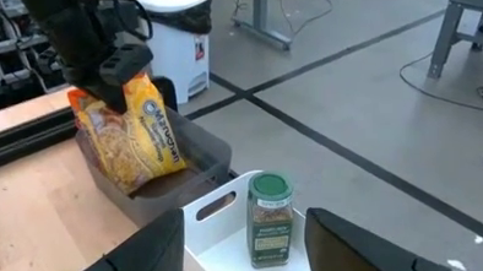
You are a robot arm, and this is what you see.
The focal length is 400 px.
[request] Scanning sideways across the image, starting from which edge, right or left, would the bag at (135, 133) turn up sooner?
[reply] left
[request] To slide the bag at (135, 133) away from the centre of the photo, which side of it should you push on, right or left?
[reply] right
